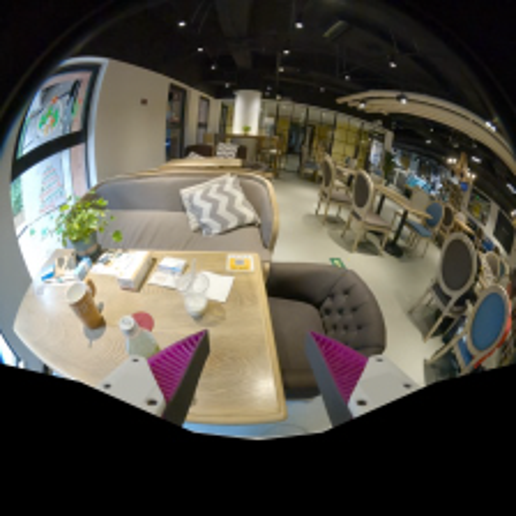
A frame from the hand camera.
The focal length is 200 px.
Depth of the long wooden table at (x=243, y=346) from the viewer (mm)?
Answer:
Approx. 481 mm
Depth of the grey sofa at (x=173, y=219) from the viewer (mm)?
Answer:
Approx. 1428 mm
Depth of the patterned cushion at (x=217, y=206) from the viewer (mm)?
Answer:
Approx. 1330 mm
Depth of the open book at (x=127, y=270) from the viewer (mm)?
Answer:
Approx. 573 mm
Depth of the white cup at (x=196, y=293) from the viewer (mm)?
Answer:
Approx. 482 mm
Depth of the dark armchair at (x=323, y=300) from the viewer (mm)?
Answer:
Approx. 928 mm
